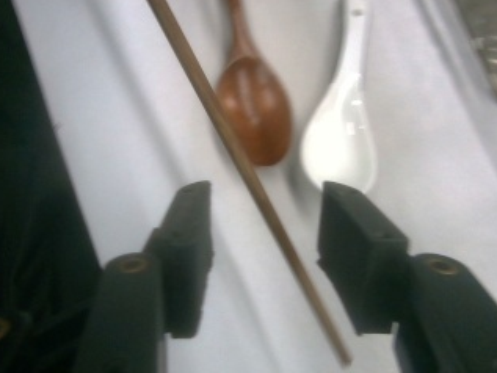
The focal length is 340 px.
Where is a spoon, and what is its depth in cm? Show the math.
Position in the image: (253, 96)
Opposite edges: (217, 96), (271, 70)
Size in pixels = √((271 - 217)² + (96 - 70)²) = 60 px
Actual size ≈ 3.3 cm
Depth = focal length · actual size / size in pixels = 340 · 3.3 / 60 = 18.7 cm
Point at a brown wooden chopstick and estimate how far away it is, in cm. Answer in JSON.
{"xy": [176, 32], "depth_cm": 19.8}
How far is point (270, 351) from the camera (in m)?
0.180
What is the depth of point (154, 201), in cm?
18.5
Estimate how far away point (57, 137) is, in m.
0.186
